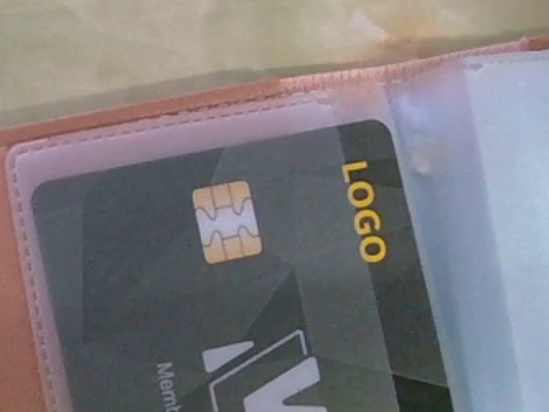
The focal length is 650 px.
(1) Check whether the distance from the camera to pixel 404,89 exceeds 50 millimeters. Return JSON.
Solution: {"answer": true}
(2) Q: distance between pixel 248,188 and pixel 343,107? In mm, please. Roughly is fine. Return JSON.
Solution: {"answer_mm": 20}
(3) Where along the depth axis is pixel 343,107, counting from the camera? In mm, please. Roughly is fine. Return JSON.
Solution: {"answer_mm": 102}
